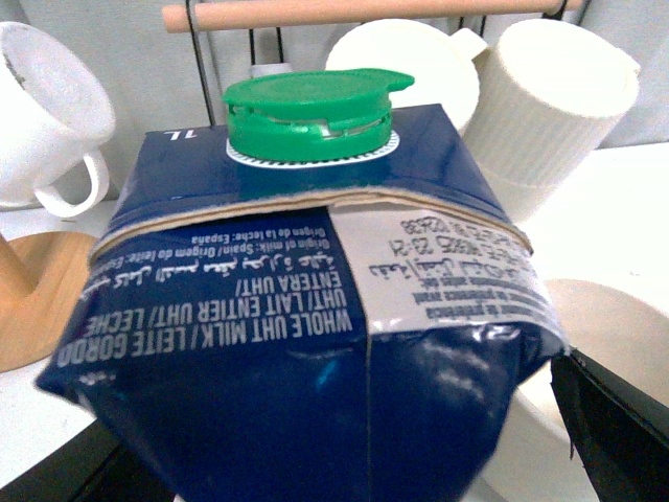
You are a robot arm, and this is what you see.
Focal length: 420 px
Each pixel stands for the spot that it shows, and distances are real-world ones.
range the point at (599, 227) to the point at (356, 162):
37.6 cm
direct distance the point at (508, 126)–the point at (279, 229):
18.0 cm
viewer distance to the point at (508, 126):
20.6 cm
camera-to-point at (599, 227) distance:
37.0 cm
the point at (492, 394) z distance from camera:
5.8 cm
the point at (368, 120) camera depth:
7.4 cm
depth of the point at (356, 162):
7.5 cm
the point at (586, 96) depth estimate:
19.5 cm
